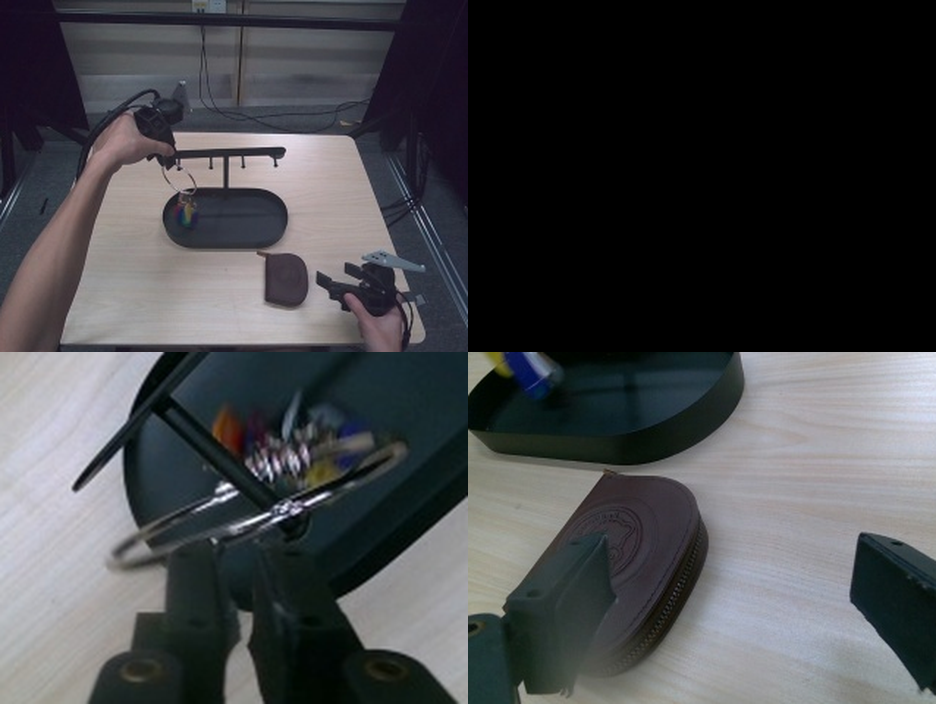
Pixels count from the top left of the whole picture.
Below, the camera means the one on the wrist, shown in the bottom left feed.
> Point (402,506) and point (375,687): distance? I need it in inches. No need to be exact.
10 in
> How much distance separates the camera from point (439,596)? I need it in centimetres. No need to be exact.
31 cm
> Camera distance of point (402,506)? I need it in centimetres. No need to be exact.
30 cm
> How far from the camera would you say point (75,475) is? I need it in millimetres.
287 mm
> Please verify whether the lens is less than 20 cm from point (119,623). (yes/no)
No
